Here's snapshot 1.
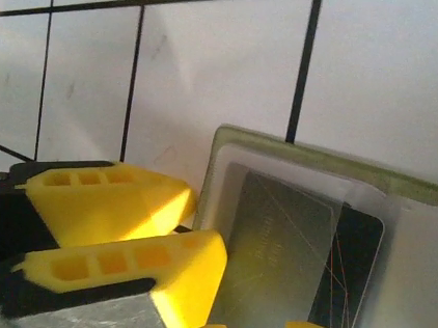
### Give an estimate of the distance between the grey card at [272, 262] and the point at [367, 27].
8.1 centimeters

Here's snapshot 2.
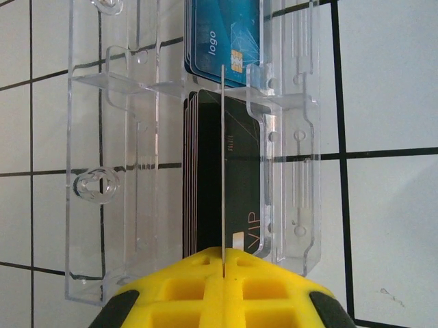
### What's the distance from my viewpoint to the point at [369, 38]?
16.0 centimeters

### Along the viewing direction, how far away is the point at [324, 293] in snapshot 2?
6.3 centimeters

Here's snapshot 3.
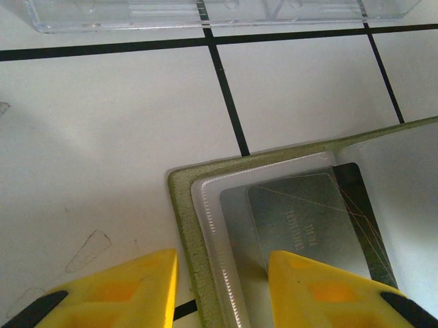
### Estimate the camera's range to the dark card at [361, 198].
11.4 centimeters

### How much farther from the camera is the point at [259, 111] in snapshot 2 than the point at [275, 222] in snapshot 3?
5.3 centimeters

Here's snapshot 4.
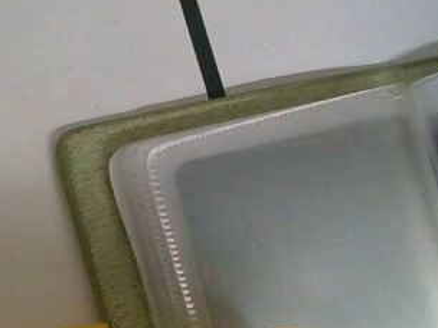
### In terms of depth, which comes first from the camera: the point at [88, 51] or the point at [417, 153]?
the point at [88, 51]

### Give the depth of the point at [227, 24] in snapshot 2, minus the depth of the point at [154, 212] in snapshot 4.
3.7 centimeters

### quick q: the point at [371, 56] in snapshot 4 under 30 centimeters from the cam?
yes

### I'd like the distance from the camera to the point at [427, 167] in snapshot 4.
12.7 centimeters

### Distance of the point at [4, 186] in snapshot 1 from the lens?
15.4 centimeters

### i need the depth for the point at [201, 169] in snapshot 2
12.1 centimeters

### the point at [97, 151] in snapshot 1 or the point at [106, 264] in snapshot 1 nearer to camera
the point at [106, 264] in snapshot 1

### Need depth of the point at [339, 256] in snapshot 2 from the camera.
16.4 centimeters

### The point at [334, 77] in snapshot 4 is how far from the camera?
12.7 centimeters

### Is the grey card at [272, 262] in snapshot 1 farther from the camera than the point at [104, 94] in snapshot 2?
no

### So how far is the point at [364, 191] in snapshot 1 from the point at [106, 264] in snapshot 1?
8.0 centimeters

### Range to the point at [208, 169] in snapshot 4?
10.6 centimeters

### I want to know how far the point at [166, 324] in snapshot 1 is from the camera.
11.7 centimeters

